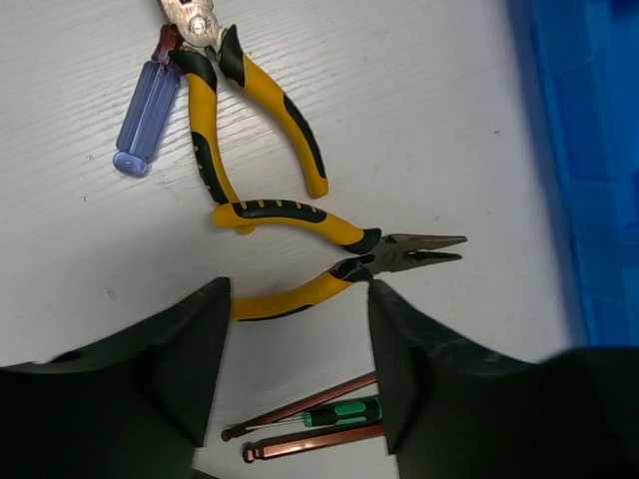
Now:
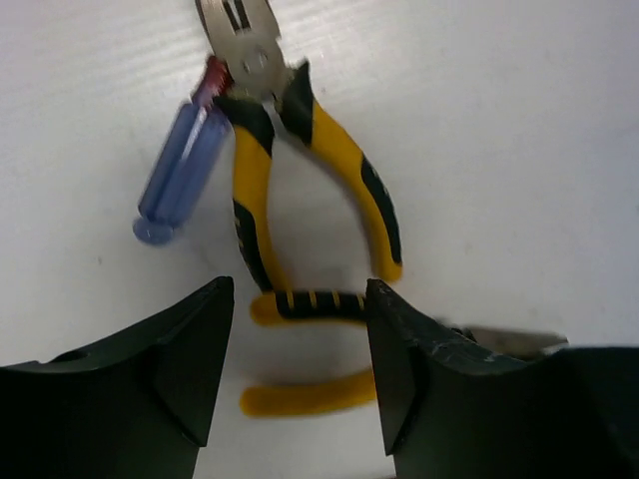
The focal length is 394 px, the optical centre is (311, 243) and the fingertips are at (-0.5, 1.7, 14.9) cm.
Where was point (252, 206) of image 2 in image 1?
[206, 134]
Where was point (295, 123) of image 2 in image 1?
[231, 70]
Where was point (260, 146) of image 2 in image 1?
[207, 86]
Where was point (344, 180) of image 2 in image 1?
[272, 112]
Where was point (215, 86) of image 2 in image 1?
[169, 47]
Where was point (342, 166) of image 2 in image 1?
[269, 101]
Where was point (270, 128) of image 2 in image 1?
[213, 74]
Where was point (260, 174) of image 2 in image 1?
[210, 108]
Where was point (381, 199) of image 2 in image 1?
[302, 125]
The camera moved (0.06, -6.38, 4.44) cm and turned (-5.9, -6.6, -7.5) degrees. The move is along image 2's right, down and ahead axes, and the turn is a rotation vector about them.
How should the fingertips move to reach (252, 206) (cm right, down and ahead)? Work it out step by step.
Same point in image 1: (206, 134)
Lens distortion: small
Corrected for the turn = (206, 134) rotated by (5.9, 6.6, 7.5) degrees = (268, 82)
Disparity in y = 82 - 206 = -124 px
Pixels from centre = 82 - 243 = -161 px
Depth = (focal length · move down - pixels from centre · move ahead) / disparity = (394 · (-6.38) - (-161) · 4.44) / (-124) = (-2513.72 - (-714.84)) / (-124) = -1798.88 / (-124) = 14.5 cm
Right of the camera = (x - centre x) · depth / focal length = (252 - 311) · 14.5 / 394 = -2.2 cm
Down from the camera = (y - centre y) · depth / focal length = (206 - 243) · 14.5 / 394 = -1.4 cm
From the fingertips = (right, down, depth) - fingertips = (-2.2, -1.4, 14.5) - (-0.5, 1.7, 14.9) = (-1.7, -3.1, -0.4) cm
Would the fingertips close on that exact spot? no
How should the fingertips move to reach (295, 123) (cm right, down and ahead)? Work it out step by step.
Same point in image 1: (231, 70)
Lens distortion: small
Corrected for the turn = (231, 70) rotated by (5.9, 6.6, 7.5) degrees = (301, 15)
Disparity in y = 15 - 123 = -108 px
Pixels from centre = 15 - 243 = -228 px
Depth = (focal length · move down - pixels from centre · move ahead) / disparity = (394 · (-6.38) - (-228) · 4.44) / (-108) = (-2513.72 - (-1012.32)) / (-108) = -1501.4 / (-108) = 13.9 cm
Right of the camera = (x - centre x) · depth / focal length = (295 - 311) · 13.9 / 394 = -0.6 cm
Down from the camera = (y - centre y) · depth / focal length = (123 - 243) · 13.9 / 394 = -4.2 cm
From the fingertips = (right, down, depth) - fingertips = (-0.6, -4.2, 13.9) - (-0.5, 1.7, 14.9) = (-0.1, -5.9, -1.0) cm
Would the fingertips close on that exact spot? no
